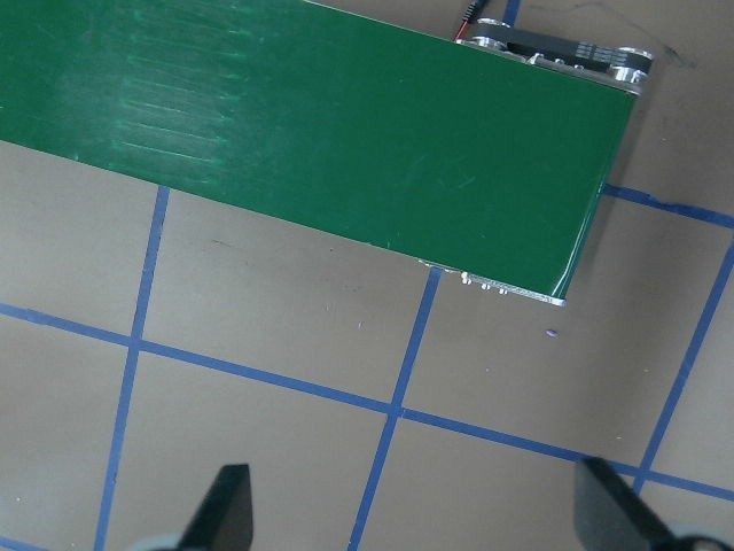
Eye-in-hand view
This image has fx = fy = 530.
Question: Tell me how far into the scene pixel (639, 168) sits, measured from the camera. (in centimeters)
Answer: 44.0 cm.

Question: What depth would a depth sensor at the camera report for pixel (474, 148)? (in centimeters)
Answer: 37.4 cm.

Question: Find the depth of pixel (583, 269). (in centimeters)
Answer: 45.7 cm.

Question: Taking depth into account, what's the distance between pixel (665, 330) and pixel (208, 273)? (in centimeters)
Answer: 40.6 cm.

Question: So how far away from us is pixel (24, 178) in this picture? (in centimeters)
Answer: 45.9 cm.

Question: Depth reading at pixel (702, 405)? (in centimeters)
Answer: 47.8 cm.

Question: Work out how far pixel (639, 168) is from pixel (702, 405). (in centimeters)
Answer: 22.4 cm.

